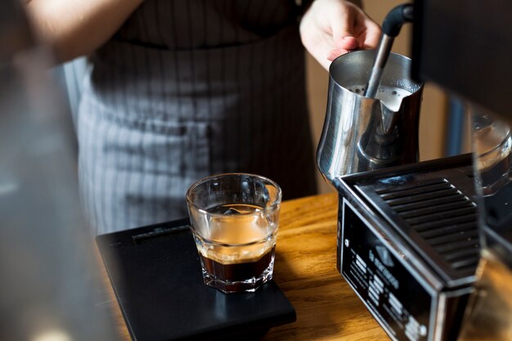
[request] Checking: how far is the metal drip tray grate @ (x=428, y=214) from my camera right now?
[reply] ~86.1 cm
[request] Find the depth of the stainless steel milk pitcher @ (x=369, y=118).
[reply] ~93.2 cm
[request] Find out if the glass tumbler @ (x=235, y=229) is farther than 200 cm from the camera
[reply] no
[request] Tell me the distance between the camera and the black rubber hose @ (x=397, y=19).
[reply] ~85.7 cm
